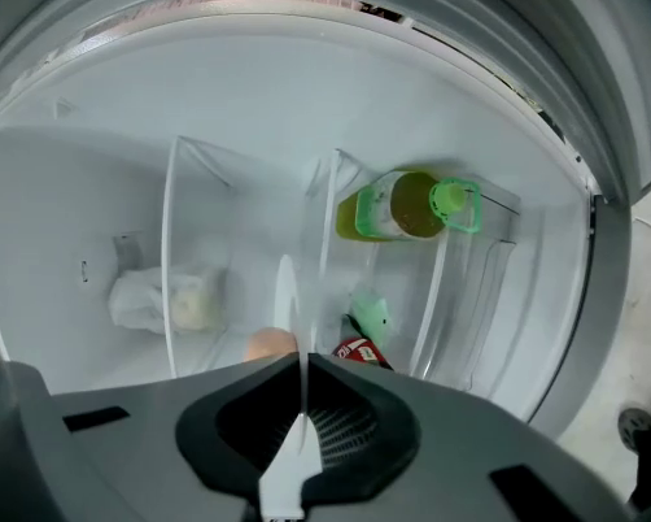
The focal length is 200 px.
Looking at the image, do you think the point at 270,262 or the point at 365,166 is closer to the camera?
the point at 365,166

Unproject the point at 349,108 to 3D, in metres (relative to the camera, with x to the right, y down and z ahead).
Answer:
(0.022, -0.130, 0.143)

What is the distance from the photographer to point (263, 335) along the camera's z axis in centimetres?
13.4

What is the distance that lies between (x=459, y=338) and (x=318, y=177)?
1.186ft

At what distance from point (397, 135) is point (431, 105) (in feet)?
0.181

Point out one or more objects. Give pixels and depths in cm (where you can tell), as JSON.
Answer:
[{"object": "plate", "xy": [287, 303]}, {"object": "white bag", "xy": [177, 298], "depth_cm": 31.8}, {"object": "egg", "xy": [270, 344], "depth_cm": 12.9}]

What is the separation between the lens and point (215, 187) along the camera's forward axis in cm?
43.8

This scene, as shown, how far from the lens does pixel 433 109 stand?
0.411 feet

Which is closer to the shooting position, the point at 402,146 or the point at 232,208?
the point at 402,146

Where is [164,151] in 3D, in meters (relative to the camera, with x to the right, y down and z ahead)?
(-0.239, -0.167, 0.217)

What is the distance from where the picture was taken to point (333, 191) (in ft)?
0.744

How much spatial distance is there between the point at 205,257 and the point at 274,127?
0.403 meters

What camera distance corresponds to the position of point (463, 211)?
0.212 metres

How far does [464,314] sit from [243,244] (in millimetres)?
494

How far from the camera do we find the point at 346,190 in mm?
358

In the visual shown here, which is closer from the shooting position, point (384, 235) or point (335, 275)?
point (384, 235)

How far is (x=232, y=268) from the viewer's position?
481 mm

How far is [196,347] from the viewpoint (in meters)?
0.386
